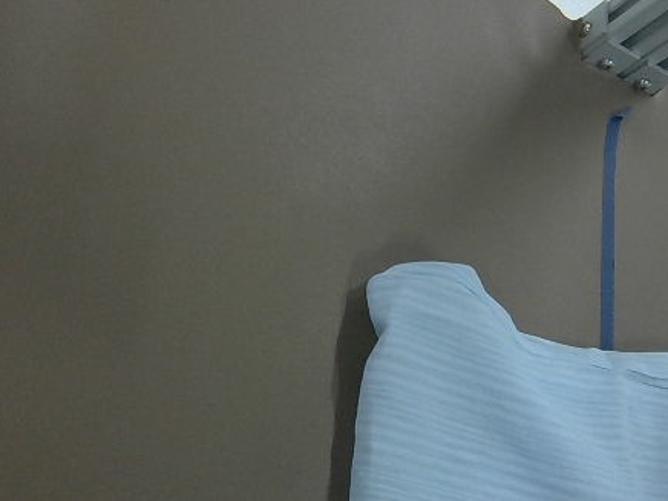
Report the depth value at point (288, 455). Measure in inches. About 11.6 in.
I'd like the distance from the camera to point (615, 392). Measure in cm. About 37.9 cm.
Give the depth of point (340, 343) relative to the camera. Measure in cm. About 32.4 cm.
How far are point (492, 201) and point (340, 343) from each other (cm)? About 12.6 cm.
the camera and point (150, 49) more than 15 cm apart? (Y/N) Y.
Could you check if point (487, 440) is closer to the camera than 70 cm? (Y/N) Y.
